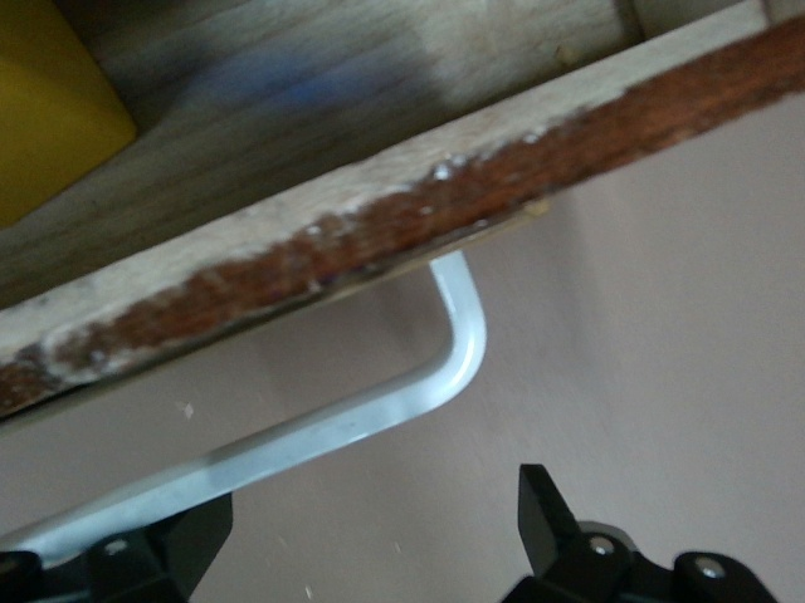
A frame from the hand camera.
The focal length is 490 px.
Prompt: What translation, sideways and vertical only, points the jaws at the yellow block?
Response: 10.6 cm to the left, 12.5 cm up.

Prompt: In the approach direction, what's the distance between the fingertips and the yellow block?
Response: 1.1 cm.

